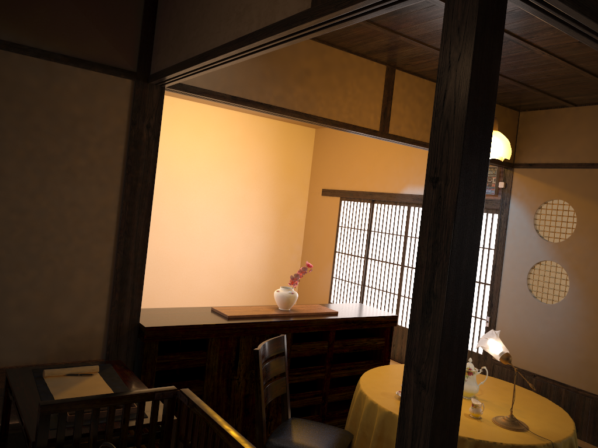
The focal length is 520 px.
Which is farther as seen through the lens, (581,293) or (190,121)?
(190,121)

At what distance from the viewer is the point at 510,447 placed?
2683 millimetres

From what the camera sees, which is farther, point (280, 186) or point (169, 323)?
point (280, 186)

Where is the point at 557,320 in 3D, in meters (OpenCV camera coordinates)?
(2.45, 1.05, 4.89)

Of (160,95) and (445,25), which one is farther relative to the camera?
(160,95)

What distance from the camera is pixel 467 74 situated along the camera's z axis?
1.23m

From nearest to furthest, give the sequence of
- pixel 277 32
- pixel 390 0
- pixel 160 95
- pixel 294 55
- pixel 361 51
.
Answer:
pixel 390 0 < pixel 277 32 < pixel 160 95 < pixel 294 55 < pixel 361 51

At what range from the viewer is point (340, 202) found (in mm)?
7642

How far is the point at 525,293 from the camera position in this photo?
5.17m

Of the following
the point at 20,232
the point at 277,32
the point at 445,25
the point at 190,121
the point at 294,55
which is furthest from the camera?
the point at 190,121

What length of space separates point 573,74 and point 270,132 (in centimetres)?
458

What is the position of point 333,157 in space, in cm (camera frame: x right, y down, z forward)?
(52, -78, 785)

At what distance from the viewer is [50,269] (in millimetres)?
2910

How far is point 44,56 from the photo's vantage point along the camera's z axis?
281 centimetres

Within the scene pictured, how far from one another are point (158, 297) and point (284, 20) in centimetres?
569

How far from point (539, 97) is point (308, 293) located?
14.9 feet

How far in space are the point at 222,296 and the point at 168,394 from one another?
5.32 m

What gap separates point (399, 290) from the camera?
6602mm

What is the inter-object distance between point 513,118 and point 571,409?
2.84m

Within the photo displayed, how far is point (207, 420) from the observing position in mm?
2048

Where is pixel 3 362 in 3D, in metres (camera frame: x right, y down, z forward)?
(-1.60, 0.83, 2.81)

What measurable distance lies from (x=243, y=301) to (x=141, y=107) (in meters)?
5.03

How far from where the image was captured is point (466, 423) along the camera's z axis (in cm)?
290
